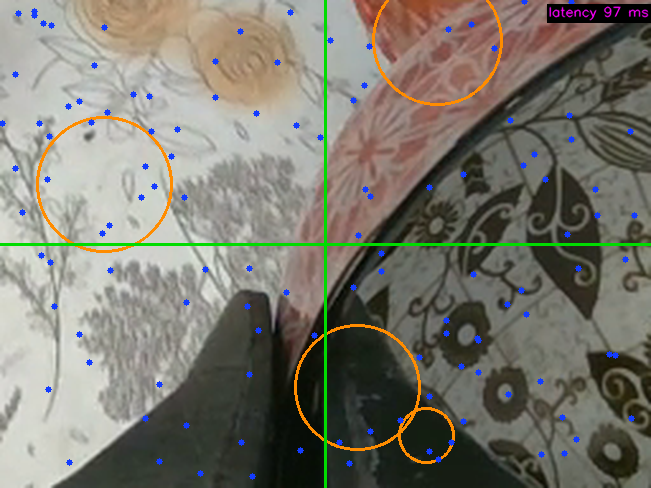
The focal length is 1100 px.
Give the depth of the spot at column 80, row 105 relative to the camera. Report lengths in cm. 33.1
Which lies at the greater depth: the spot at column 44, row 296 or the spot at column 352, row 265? spot at column 44, row 296
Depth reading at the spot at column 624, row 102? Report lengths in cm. 16.1
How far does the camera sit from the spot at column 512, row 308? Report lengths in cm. 16.9
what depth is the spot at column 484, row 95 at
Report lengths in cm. 11.2
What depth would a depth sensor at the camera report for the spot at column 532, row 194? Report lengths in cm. 16.5
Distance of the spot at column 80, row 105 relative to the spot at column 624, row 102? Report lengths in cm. 20.8
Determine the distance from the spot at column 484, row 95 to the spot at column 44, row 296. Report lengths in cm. 24.1
